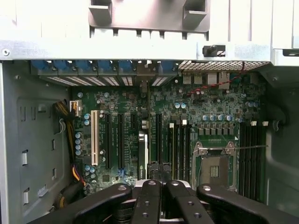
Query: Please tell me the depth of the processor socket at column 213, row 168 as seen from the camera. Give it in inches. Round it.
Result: 12
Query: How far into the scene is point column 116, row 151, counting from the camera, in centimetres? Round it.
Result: 30
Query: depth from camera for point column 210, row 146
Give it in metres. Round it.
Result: 0.31
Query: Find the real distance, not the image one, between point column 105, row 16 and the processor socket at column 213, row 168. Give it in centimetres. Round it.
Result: 31
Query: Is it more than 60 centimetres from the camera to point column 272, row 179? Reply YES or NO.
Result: NO
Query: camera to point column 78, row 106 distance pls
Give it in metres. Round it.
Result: 0.27
